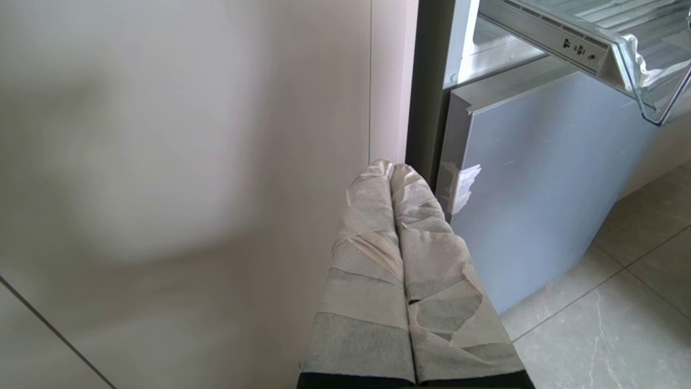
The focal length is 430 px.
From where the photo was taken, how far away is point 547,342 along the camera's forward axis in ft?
3.83

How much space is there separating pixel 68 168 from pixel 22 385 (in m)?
0.35

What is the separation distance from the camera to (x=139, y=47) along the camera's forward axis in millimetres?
395

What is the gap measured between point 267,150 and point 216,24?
166mm

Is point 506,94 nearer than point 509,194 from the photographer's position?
Yes

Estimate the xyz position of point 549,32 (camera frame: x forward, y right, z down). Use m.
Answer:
(0.516, 0.238, -0.190)

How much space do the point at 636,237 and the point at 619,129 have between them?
0.73 m

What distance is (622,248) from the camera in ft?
4.46

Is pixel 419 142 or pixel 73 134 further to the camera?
pixel 419 142

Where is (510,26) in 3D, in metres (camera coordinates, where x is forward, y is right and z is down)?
(0.567, 0.211, -0.216)

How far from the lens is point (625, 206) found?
4.800 feet

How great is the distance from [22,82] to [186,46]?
0.444ft

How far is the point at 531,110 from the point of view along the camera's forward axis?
632mm

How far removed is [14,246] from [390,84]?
0.46 metres

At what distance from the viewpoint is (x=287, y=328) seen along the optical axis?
0.83m

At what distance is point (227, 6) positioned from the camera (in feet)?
1.35

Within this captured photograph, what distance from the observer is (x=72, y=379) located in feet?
2.03

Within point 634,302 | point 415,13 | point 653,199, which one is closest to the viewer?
point 415,13

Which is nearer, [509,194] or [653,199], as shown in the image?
[509,194]

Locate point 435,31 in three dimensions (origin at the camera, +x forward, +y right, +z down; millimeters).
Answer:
(563, 113, -208)

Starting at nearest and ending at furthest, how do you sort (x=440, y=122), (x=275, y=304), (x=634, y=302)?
(x=440, y=122), (x=275, y=304), (x=634, y=302)

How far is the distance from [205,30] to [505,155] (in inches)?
18.26

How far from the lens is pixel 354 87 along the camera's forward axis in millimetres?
551
